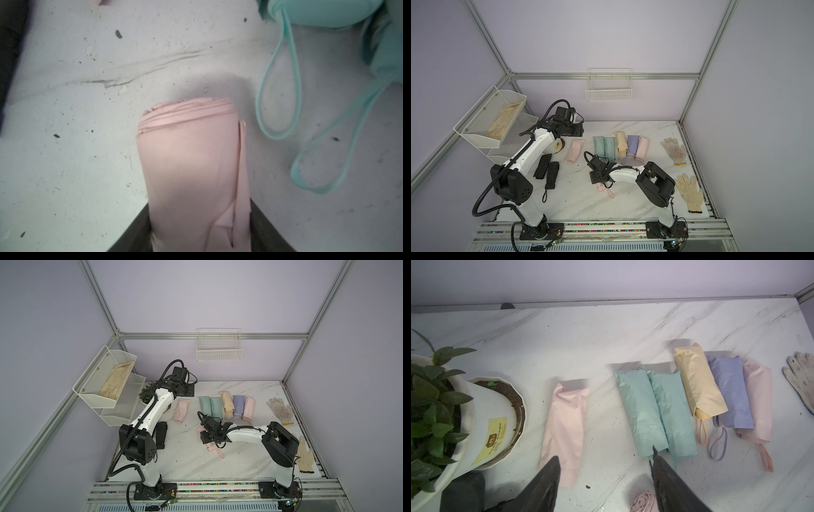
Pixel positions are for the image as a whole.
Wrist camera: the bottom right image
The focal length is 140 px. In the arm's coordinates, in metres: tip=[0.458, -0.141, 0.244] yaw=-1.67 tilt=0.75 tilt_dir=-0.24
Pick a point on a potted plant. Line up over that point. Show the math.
Potted plant: pixel (493, 421)
Going straight down, the gripper lands at: (596, 438)
Error right in the picture ≈ -0.161 m
Error up in the picture ≈ 0.031 m
Picture right, in the arm's axes = (cos(yaw), sin(yaw)) = (cos(-1.67), sin(-1.67)) = (-0.099, -0.995)
Picture up, in the arm's axes = (-sin(yaw), cos(yaw)) = (0.995, -0.099)
Move = error right * picture right + error up * picture up = -0.161 * (-0.099, -0.995) + 0.031 * (0.995, -0.099) = (0.047, 0.157) m
Target = tip + move = (0.458, -0.141) + (0.047, 0.157) = (0.505, 0.016) m
Length of the move = sqrt(0.047^2 + 0.157^2) = 0.164 m
Lined up already (within 0.02 m)? 0.164 >= 0.02, so no
